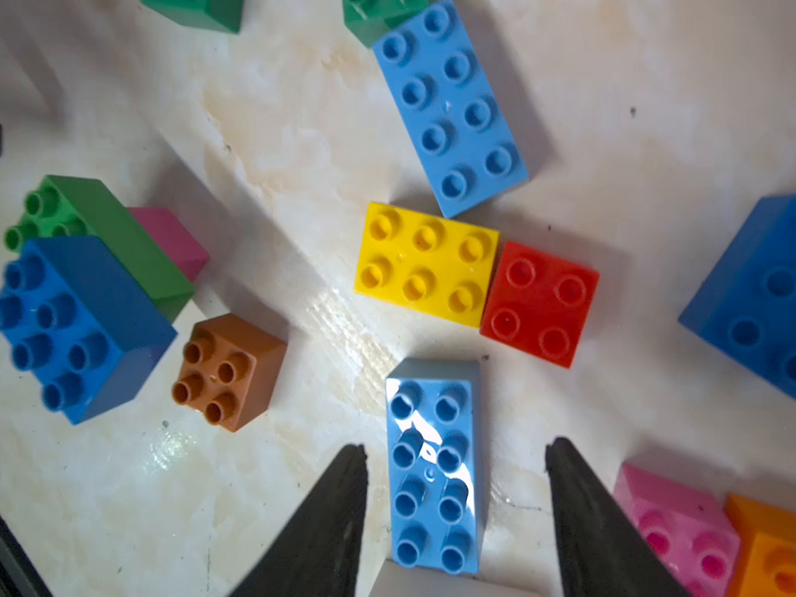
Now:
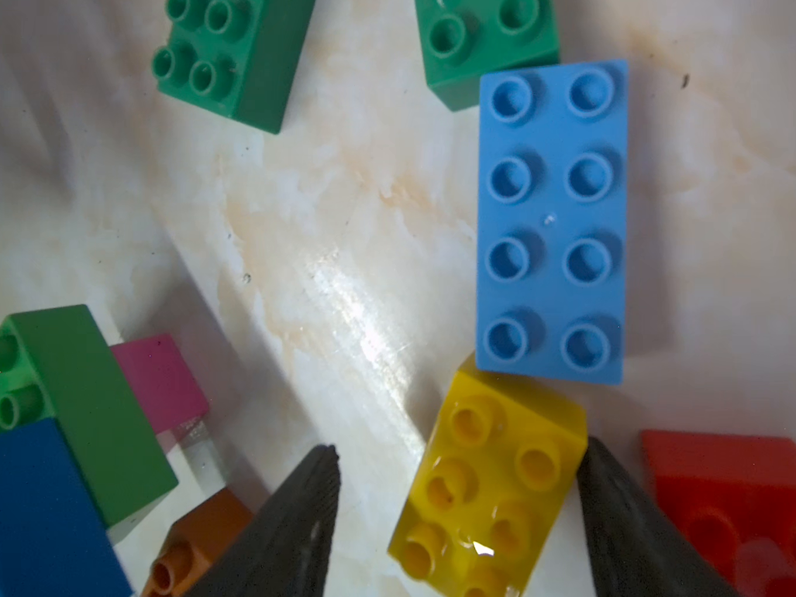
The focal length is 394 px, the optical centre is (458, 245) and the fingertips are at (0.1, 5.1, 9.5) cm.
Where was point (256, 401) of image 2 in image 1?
[246, 240]
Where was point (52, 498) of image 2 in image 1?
[113, 279]
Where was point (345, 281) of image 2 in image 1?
[305, 132]
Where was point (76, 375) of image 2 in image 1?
[106, 217]
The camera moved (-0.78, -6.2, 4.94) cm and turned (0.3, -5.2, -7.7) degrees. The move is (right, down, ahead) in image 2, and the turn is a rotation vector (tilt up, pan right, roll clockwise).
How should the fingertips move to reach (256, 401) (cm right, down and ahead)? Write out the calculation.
Same point in image 1: (246, 240)
Lens distortion: small
Without the rotation = (246, 240) rotated by (-0.3, 5.2, 7.7) degrees = (292, 217)
Parallax in y = 217 - 401 = -184 px
Pixels from centre = 217 - 245 = -28 px
Depth = (focal length · move down - pixels from centre · move ahead) / parallax = (394 · (-6.2) - (-28) · 4.94) / (-184) = (-2442.8 - (-138.32)) / (-184) = -2304.48 / (-184) = 12.5 cm
Right of the camera ≈ -6.4 cm
Down from the camera ≈ 4.6 cm
From the fingertips = (right, down, depth) - fingertips = (-6.4, 4.6, 12.5) - (0.1, 5.1, 9.5) = (-6.5, -0.5, 3.0) cm
Between the fingers? no
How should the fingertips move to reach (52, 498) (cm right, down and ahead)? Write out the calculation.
Same point in image 1: (113, 279)
Lens distortion: small
Without the rotation = (113, 279) rotated by (-0.3, 5.2, 7.7) degrees = (170, 238)
Parallax in y = 238 - 498 = -260 px
Pixels from centre = 238 - 245 = -7 px
Depth = (focal length · move down - pixels from centre · move ahead) / parallax = (394 · (-6.2) - (-7) · 4.94) / (-260) = (-2442.8 - (-34.58)) / (-260) = -2408.22 / (-260) = 9.3 cm
Right of the camera ≈ -9.6 cm
Down from the camera ≈ 5.6 cm
From the fingertips = (right, down, depth) - fingertips = (-9.6, 5.6, 9.3) - (0.1, 5.1, 9.5) = (-9.7, 0.5, -0.2) cm
Between the fingers? no
